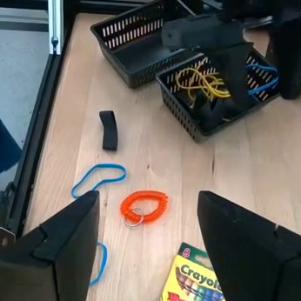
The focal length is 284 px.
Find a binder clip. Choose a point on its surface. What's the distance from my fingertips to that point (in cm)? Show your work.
Where the fingertips would meet: at (153, 203), depth ≈ 10.9 cm
Binder clip: at (108, 129), depth ≈ 39.4 cm
Ahead = object depth - fingertip depth = 39.4 - 10.9 = 28.5 cm
Right of the fingertips ≈ -3.5 cm
Down from the fingertips ≈ -5.4 cm
Total distance = √(ahead² + right² + down²) = √(28.5² + (-3.5)² + (-5.4)²) = 29.2 cm
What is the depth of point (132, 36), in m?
0.469
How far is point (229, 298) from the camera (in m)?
0.083
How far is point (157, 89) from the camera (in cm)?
43.8
